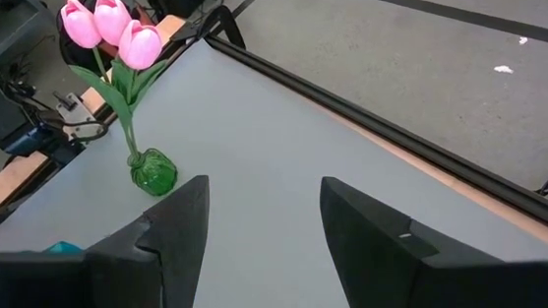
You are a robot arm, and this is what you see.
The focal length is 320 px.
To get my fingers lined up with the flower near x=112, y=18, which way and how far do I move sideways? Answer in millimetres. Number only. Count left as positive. 124
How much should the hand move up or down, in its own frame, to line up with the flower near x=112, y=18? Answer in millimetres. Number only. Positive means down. -52
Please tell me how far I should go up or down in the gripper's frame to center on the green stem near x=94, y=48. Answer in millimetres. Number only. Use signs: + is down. -23
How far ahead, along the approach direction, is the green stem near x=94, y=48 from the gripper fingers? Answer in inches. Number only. 9.2
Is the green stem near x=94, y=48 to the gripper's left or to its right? left
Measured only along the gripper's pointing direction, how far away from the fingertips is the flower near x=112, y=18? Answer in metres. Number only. 0.209
